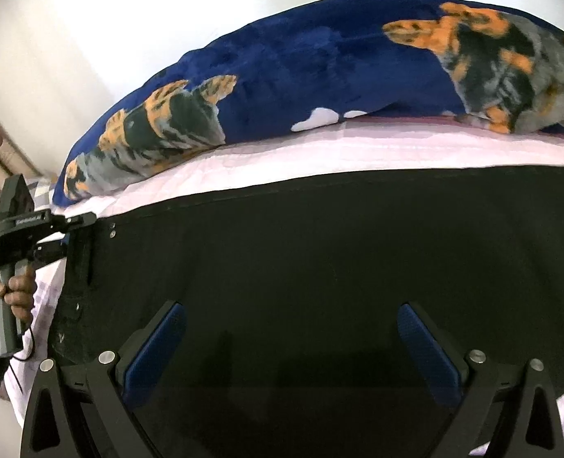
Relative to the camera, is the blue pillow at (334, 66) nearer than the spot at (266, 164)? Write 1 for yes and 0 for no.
1

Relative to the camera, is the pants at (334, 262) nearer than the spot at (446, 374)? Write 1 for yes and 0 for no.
0

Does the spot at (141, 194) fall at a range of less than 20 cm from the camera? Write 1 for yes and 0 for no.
0

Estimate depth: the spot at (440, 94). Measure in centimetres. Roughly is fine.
16 cm

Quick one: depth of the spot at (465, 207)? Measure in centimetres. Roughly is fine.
15 cm

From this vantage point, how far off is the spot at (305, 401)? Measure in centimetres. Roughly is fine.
12 cm

